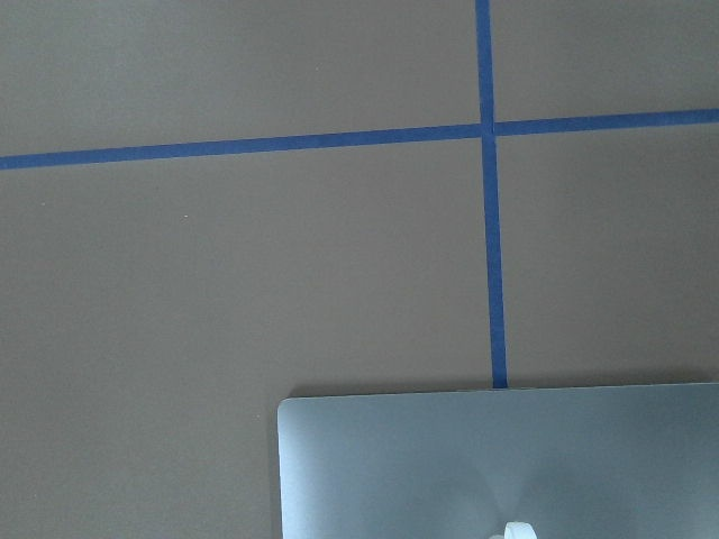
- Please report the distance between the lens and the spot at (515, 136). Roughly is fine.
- Estimated at 0.36 metres.
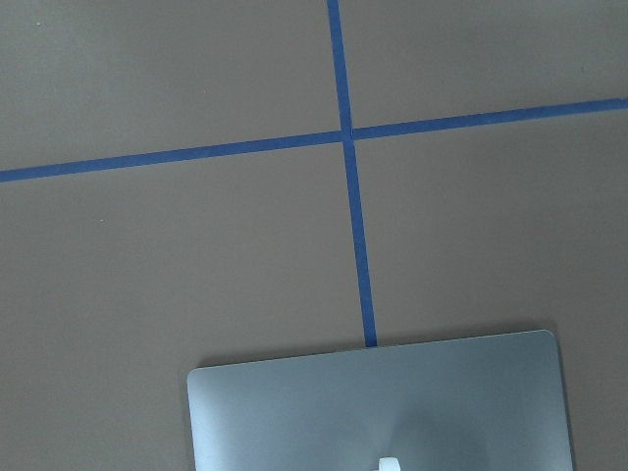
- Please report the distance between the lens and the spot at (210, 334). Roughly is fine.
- Estimated at 0.39 metres.
